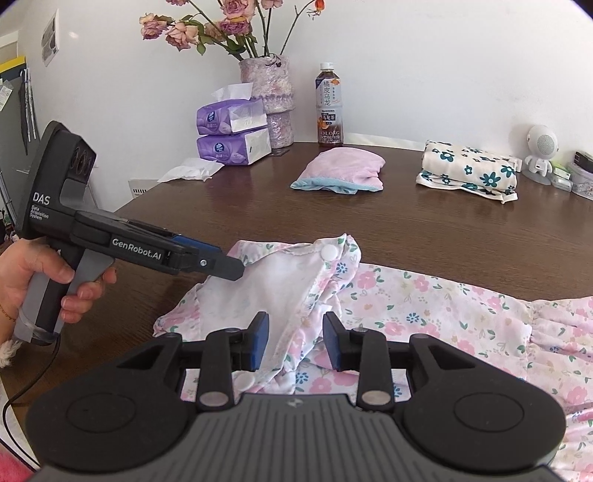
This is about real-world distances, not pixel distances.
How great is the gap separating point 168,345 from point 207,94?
0.901 meters

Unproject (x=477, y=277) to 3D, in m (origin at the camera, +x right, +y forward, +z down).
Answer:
(0.179, 0.230, 0.027)

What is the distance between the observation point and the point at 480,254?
258mm

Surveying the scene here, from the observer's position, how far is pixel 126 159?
3.676 ft

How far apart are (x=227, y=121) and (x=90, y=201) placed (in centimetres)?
151.8

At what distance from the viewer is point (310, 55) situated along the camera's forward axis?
1.889 ft

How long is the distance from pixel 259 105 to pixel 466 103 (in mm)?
478

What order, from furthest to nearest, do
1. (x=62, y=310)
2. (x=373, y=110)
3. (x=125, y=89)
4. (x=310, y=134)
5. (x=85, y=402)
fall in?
(x=125, y=89) → (x=310, y=134) → (x=373, y=110) → (x=62, y=310) → (x=85, y=402)

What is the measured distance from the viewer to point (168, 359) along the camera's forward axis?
0.069 meters

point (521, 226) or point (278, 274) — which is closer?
point (278, 274)

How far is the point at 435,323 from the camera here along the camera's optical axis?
181 millimetres

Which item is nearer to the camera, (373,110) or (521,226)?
(521,226)

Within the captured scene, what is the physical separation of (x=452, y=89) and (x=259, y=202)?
0.524 metres

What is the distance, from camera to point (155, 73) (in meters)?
0.787

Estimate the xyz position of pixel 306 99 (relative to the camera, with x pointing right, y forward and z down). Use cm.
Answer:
(2.7, 65.0, -39.6)

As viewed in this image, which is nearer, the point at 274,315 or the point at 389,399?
the point at 389,399

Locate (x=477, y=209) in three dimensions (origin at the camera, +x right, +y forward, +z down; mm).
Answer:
(266, 340, -60)

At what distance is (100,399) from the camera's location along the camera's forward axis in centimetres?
4.6

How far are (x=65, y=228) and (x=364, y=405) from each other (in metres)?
0.192

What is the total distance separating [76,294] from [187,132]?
0.877 meters

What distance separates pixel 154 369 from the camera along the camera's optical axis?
6.4 cm

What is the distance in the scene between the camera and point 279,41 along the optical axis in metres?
0.575

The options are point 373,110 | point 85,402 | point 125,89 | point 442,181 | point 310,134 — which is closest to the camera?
point 85,402
